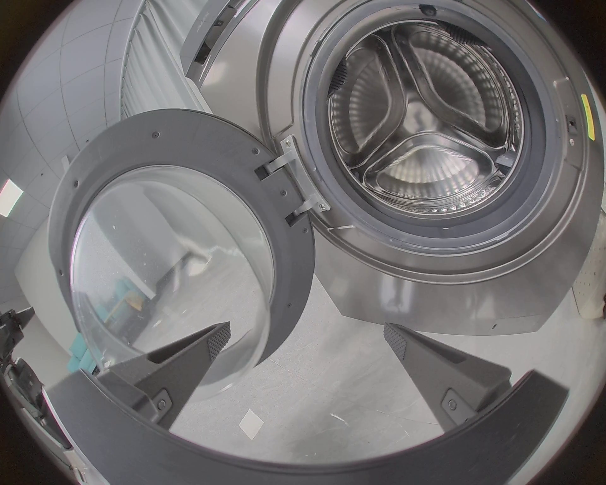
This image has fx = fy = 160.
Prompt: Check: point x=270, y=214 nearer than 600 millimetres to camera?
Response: yes

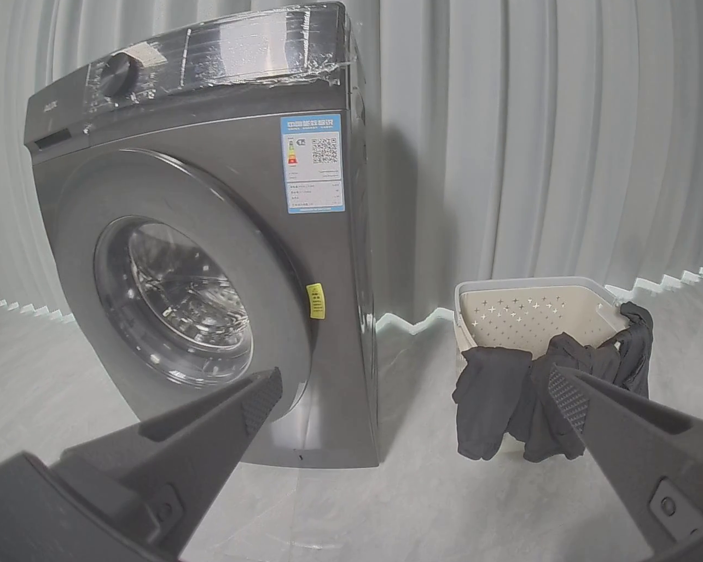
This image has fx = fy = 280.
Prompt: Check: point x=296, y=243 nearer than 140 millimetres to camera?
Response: no

